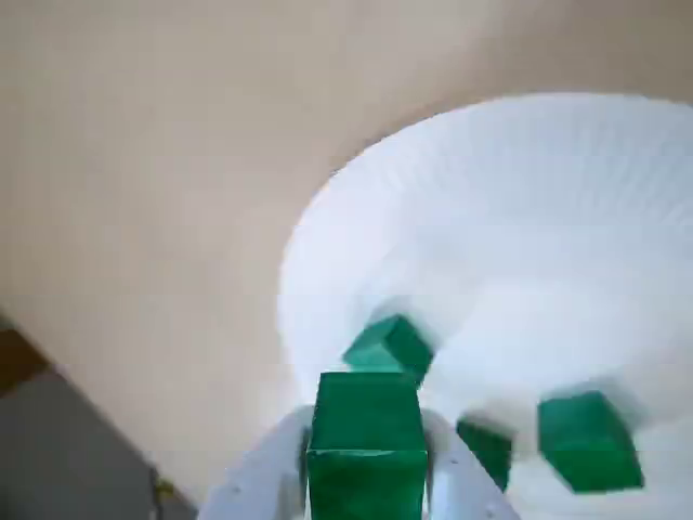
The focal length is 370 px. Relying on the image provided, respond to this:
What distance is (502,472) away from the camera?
142 millimetres

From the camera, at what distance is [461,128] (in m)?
0.107

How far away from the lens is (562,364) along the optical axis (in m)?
0.127

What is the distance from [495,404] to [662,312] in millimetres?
62

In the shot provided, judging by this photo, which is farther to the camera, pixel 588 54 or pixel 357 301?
pixel 357 301

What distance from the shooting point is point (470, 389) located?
5.77 inches

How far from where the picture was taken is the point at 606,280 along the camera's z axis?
11.0 cm

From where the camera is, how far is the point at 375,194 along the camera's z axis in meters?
0.128

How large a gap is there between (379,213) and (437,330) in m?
0.050

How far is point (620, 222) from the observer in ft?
0.337

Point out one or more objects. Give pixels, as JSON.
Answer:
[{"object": "green block", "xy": [369, 416]}]

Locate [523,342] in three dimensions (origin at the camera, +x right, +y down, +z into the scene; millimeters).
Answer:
(71, 20, 129)

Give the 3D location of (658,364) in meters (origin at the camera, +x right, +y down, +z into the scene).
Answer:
(0.104, 0.024, 0.113)

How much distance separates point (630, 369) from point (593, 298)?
27mm

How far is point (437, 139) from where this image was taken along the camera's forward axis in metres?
0.111

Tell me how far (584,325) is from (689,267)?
3.1cm

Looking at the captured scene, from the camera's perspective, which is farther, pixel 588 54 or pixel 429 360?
pixel 429 360
